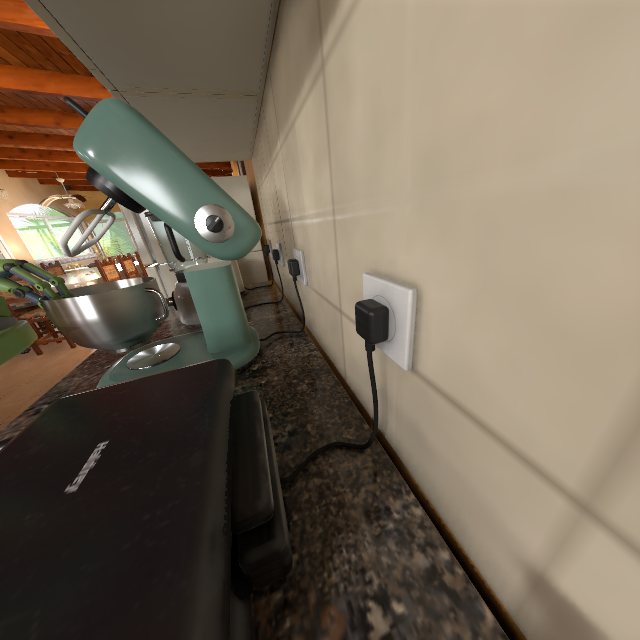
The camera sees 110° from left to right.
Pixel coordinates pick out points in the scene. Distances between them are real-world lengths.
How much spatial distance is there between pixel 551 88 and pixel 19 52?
11.148 feet

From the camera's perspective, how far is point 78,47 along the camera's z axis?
1.210 ft

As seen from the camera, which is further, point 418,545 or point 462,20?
point 418,545

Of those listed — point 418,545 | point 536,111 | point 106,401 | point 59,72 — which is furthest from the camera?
point 59,72

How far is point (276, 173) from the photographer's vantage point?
61.9 cm

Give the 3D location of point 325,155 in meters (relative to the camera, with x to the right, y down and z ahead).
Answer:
(0.007, -0.221, 0.302)

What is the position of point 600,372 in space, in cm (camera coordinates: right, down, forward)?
(11.9, 2.2, 9.6)

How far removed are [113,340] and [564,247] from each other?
0.671m

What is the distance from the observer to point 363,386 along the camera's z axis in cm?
35.7

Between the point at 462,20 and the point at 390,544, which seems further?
the point at 390,544

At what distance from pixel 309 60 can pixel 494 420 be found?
0.438 meters

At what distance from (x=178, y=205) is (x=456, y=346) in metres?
0.483

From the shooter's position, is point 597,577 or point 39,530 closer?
point 597,577

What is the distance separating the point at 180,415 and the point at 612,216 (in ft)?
1.081

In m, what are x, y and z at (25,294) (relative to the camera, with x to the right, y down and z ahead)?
(-0.619, -0.054, 0.472)

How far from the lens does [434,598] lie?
18.5 cm

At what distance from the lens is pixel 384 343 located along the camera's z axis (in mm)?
246

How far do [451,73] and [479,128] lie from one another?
3.9 centimetres

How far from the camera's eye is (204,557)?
5.27 inches

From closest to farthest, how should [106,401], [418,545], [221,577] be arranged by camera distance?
[221,577] < [418,545] < [106,401]

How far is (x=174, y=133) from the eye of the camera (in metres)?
0.713

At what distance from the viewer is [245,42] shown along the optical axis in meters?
0.396

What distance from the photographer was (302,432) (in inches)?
13.52
